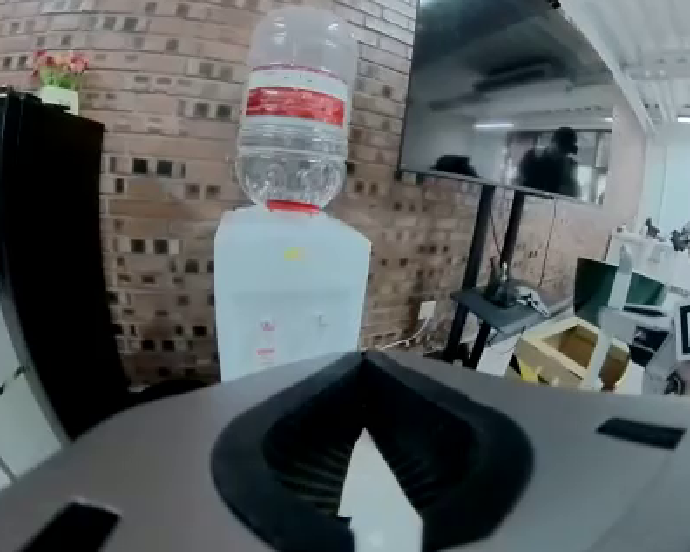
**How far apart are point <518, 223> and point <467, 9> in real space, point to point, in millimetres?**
843 millimetres

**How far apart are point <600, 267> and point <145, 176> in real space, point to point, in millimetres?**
2475 millimetres

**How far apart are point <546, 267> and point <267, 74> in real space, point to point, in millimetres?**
2224 millimetres

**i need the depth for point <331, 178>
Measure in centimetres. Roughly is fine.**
54 centimetres

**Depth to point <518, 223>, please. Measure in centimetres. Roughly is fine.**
96 centimetres

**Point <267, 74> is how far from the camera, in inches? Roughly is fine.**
16 inches

